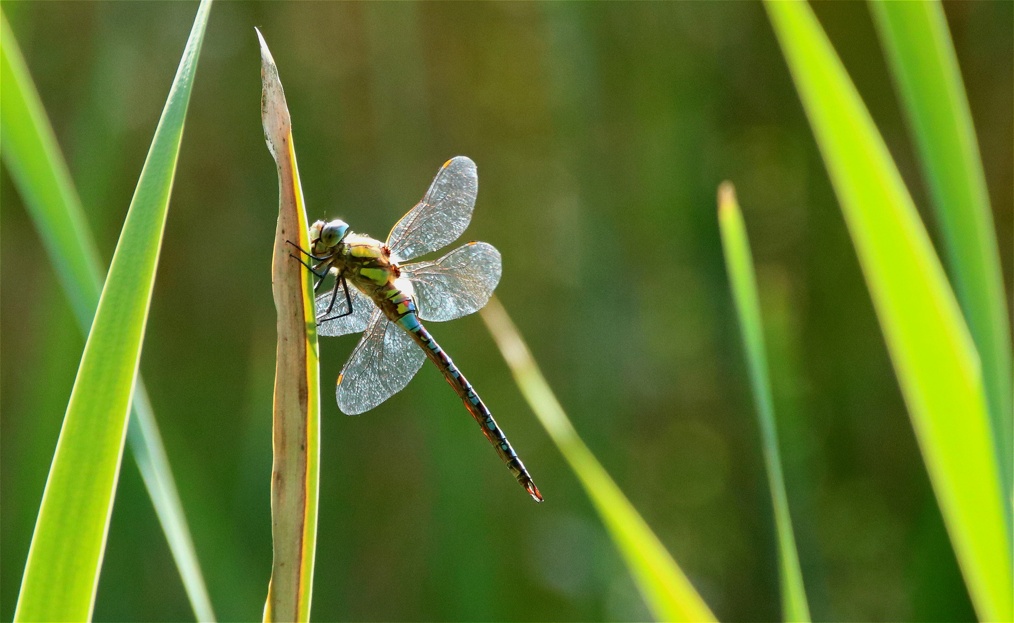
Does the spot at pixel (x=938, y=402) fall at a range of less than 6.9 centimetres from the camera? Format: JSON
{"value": false}
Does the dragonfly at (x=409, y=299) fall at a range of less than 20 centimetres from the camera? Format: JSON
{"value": true}
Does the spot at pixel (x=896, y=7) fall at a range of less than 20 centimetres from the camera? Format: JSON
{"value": true}
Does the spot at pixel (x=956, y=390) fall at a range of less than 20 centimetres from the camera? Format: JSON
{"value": true}
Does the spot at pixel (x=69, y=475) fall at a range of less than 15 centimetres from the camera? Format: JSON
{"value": true}
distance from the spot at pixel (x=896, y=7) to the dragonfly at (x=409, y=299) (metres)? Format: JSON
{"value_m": 0.084}
